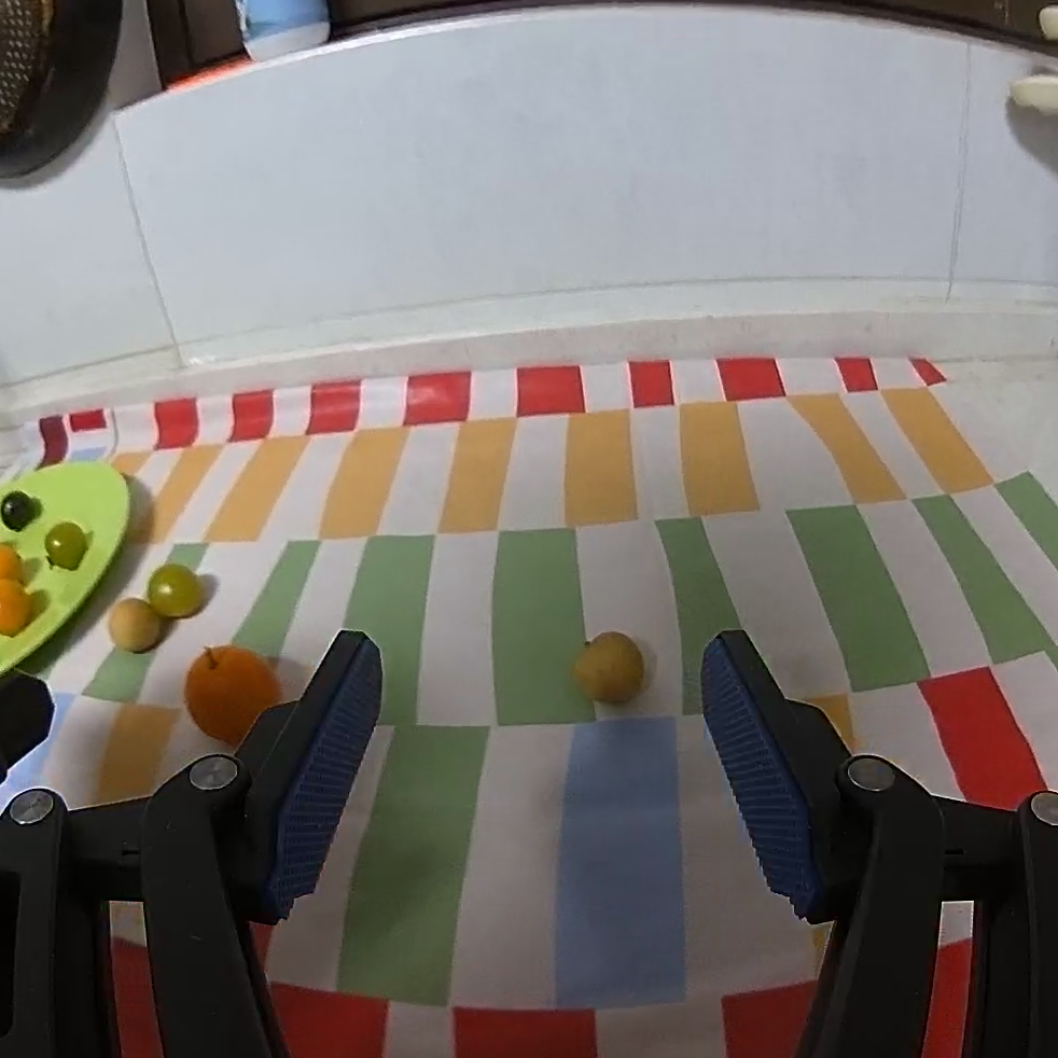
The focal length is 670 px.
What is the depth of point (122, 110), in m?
0.339
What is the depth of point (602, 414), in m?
0.413
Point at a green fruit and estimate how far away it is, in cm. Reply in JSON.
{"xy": [175, 590], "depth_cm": 28.8}
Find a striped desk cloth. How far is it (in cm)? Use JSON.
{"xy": [540, 921], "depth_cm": 17.3}
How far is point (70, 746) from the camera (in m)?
0.228
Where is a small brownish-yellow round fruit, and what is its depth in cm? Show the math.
Location: (612, 664)
Edges: (609, 631), (609, 702)
Span in pixels = 702 - 631 = 71 px
Real span: about 2.7 cm
Depth = focal length * real span / span in pixels = 670 * 2.7 / 71 = 25.5 cm
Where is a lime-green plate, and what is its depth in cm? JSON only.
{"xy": [85, 493], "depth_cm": 37.4}
